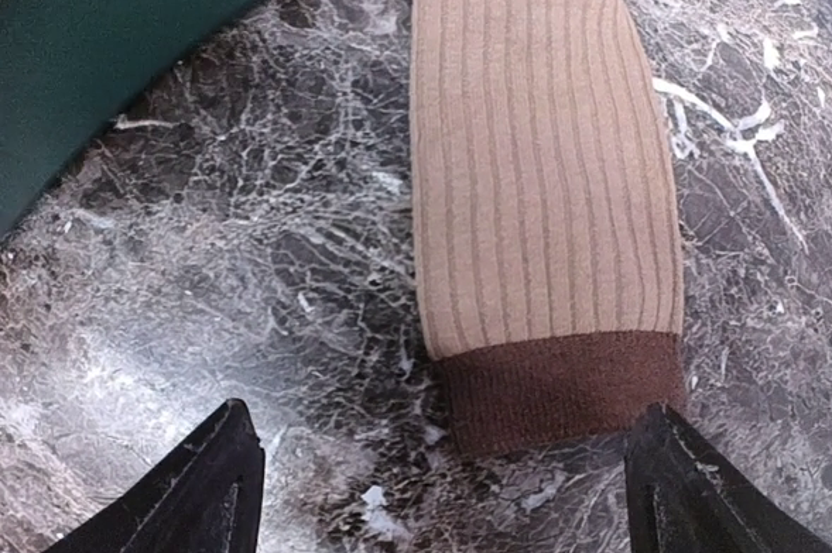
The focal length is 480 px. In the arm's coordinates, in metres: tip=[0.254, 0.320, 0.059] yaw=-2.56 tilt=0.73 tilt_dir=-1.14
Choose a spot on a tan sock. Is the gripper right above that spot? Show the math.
Tan sock: pixel (547, 241)
Spot straight below the gripper: (422, 394)
Gap right in the image ≈ 0.035 m
Gap up in the image ≈ 0.042 m
Image right, in the arm's axes = (cos(yaw), sin(yaw)) = (cos(-2.56), sin(-2.56)) = (-0.836, -0.549)
Image up, in the arm's axes = (-sin(yaw), cos(yaw)) = (0.549, -0.836)
Move = gap right × image right + gap up × image up = 0.035 × (-0.836, -0.549) + 0.042 × (0.549, -0.836) = (-0.006, -0.054) m
Target = tip + move = (0.254, 0.320) + (-0.006, -0.054) = (0.248, 0.266) m
Distance to move = √((-0.006)² + (-0.054)²) = 0.054 m
Lined up (within 0.02 m)? 0.054 ≥ 0.02, so no
